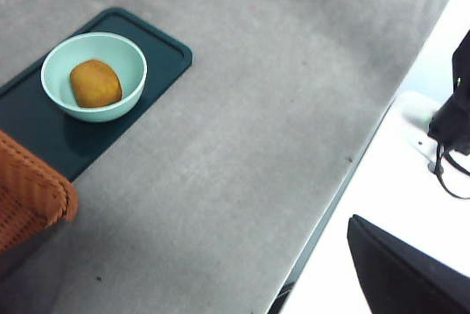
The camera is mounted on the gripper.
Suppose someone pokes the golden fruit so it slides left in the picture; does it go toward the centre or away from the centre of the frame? away from the centre
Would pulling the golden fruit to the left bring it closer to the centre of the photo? no
